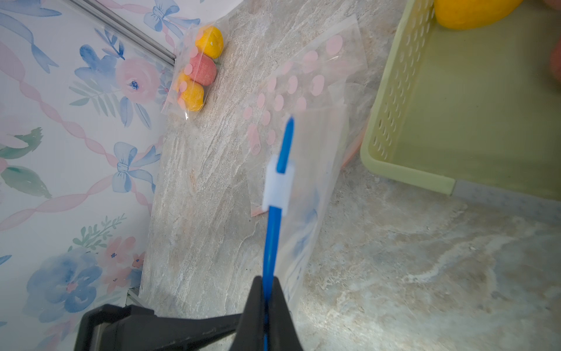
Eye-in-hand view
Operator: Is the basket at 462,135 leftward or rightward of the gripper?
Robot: Right.
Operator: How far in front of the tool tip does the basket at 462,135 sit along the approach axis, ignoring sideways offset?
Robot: Roughly 13.3 cm.
